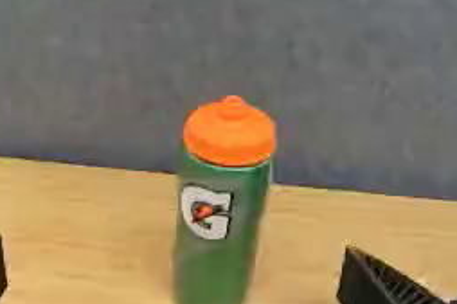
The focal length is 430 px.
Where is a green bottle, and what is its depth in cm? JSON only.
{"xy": [229, 137], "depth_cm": 30.8}
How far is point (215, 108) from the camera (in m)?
0.336
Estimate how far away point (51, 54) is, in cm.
55.9
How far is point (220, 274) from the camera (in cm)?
37.4
